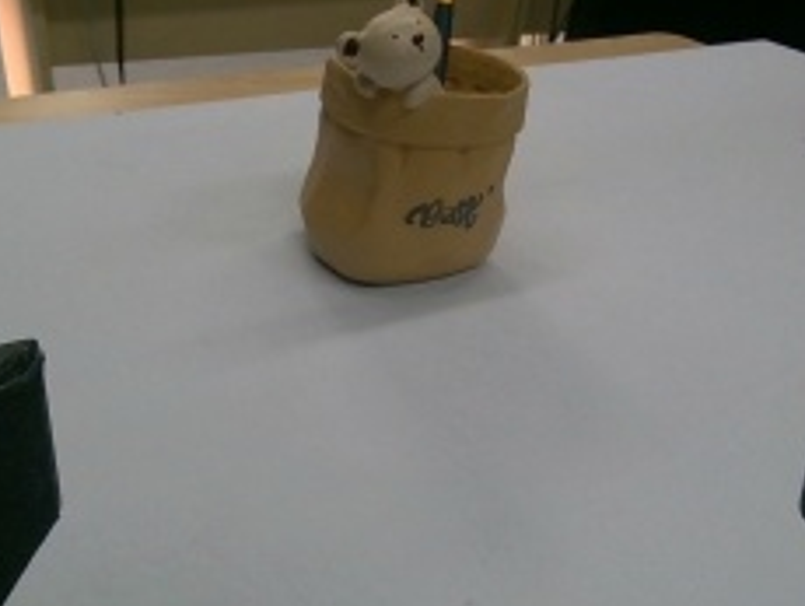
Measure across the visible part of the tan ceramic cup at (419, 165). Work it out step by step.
Real size: about 7.3 cm
Edge pixels: (317, 146), (503, 182)
Size in pixels = sqrt((503 - 317)^2 + (182 - 146)^2) = 189 px
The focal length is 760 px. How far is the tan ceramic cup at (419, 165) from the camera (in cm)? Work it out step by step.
Depth = focal length * real size / size in pixels = 760 * 7.3 / 189 = 29.4 cm
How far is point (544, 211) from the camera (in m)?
0.373
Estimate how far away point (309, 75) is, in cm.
56.4
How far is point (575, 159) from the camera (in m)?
0.428
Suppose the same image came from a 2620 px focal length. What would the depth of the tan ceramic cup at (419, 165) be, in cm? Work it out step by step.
Depth = focal length * real size / size in pixels = 2620 * 7.3 / 189 = 101.2 cm
